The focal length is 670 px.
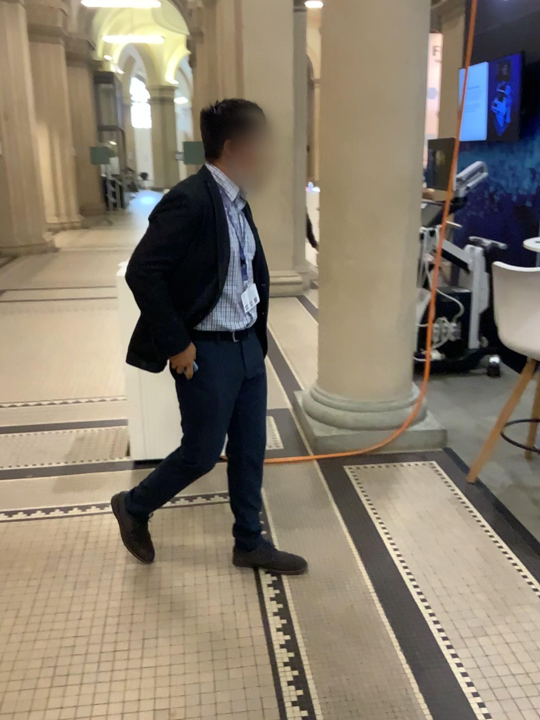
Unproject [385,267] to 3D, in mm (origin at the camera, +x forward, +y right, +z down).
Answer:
(3389, 587, -470)

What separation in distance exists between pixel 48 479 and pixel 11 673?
1330 millimetres

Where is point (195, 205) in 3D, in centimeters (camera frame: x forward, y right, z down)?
(210, -24, -49)

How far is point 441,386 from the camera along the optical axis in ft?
14.7

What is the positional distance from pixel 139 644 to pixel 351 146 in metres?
2.36

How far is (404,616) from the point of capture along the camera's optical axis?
7.53 ft

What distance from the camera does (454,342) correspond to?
4723mm

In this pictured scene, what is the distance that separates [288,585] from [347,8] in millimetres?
2527

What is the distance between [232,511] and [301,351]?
8.10ft

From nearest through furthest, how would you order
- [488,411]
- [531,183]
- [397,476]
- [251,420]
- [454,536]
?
[251,420] < [454,536] < [397,476] < [488,411] < [531,183]

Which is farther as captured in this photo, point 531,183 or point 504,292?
point 531,183

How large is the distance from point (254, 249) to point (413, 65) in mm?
1450

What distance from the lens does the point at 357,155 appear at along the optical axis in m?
3.22

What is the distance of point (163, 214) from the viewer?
81.4 inches

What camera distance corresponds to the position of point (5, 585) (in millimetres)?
2513

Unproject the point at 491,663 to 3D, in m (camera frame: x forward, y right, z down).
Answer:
(2.08, 0.68, 0.93)

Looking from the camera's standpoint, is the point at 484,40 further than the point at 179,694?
Yes

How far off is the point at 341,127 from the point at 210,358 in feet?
5.13

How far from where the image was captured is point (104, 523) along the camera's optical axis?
9.54 ft

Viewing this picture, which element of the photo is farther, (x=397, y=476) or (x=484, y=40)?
(x=484, y=40)

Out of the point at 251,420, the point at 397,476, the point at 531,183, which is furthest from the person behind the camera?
the point at 531,183

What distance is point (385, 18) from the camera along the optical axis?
3034 mm

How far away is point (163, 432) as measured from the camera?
127 inches
